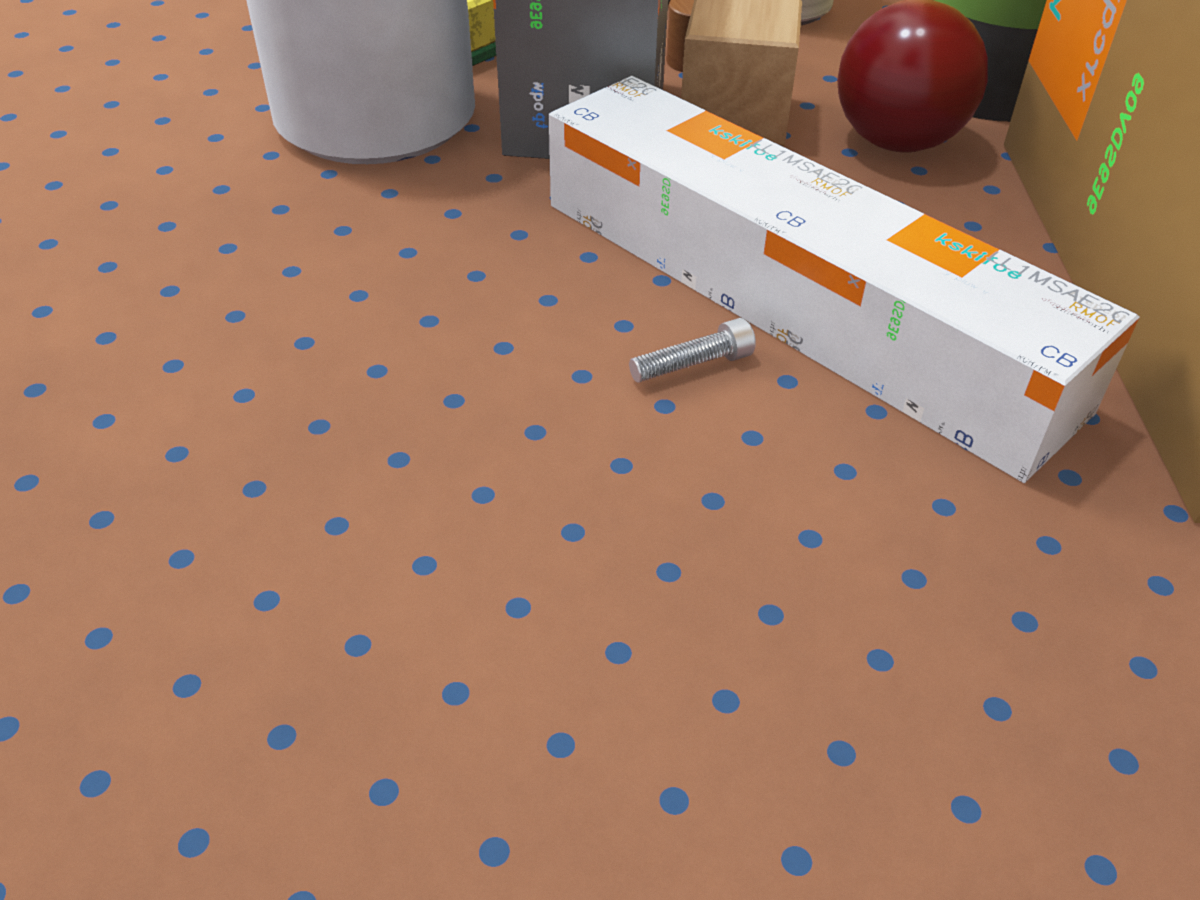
Along the viewing direction, how far away is the ball at (x=912, y=75), in cm? A rough figure will do.
40 centimeters
What's the camera depth reading for the surface at (x=711, y=278), in cm? A rough figure will do.
36 centimeters
The surface at (x=625, y=26) nearer to the lens than the box at (x=842, y=273)? (yes/no)
no
Where along the depth axis is the bolt at (x=697, y=351), counting from the camera, in cm? A rough figure will do.
34 centimeters
Camera-to-block at (x=743, y=62) range, in cm? A rough figure will do.
42 centimeters
